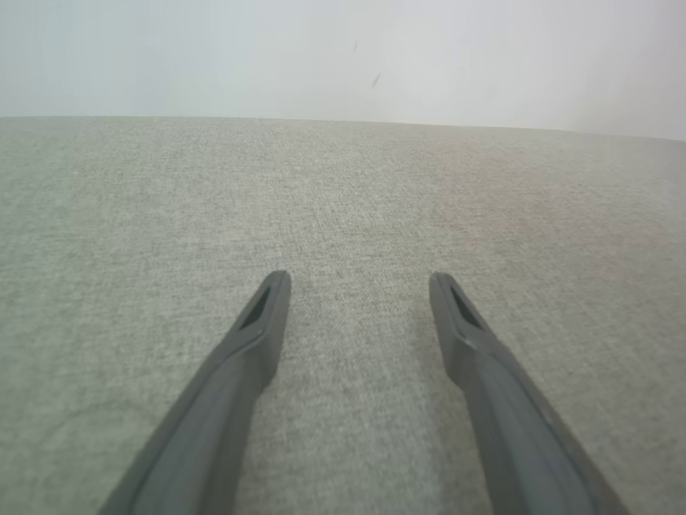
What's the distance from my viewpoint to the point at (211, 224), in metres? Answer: 0.134
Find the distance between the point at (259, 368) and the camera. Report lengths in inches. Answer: 3.2
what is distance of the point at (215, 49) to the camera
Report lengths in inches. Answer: 15.7
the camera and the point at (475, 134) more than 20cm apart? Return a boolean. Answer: True
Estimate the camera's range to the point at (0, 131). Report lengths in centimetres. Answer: 19.3
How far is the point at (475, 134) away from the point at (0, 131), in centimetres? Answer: 32.1
